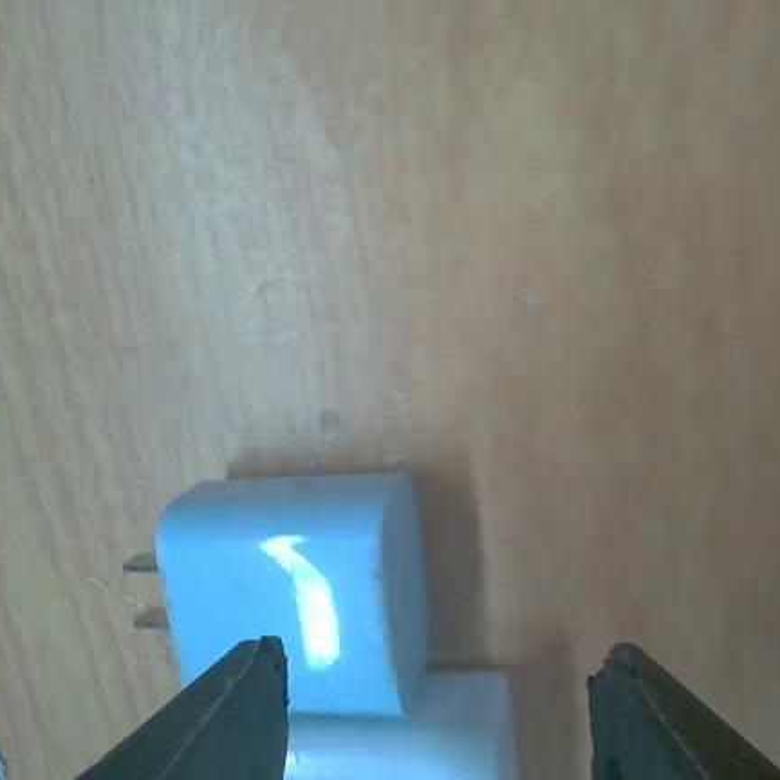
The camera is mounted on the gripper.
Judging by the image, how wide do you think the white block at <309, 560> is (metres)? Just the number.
0.047
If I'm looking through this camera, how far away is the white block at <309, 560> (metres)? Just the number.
0.120
